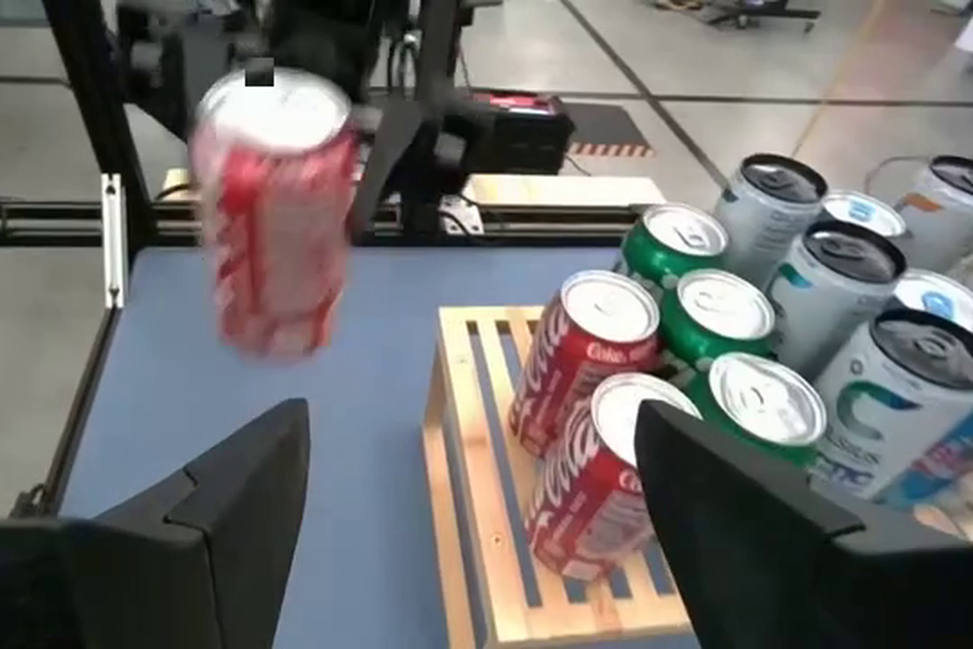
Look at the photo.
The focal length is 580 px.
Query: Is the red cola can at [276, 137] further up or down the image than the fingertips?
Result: In the image, the red cola can at [276, 137] appears further up.
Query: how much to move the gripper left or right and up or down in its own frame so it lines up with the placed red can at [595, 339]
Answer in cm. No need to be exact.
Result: Shift 8 centimeters to the right and 6 centimeters down.
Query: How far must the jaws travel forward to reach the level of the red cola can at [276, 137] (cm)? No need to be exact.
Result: It's 13 centimeters.
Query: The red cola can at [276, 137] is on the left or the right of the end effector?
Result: That's left.
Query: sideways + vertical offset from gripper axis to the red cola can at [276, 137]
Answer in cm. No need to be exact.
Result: The alignment correction needed for the red cola can at [276, 137] in gripper coordinates is 7 centimeters to the left and 5 centimeters up.
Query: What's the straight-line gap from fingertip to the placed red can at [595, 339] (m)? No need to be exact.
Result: Roughly 0.22 meters.
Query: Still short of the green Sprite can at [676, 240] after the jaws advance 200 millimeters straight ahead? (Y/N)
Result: Y
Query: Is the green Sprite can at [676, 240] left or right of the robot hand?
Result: I'd say right.
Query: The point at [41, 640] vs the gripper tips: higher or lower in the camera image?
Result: In the camera image, the point at [41, 640] appears lower than the gripper tips.
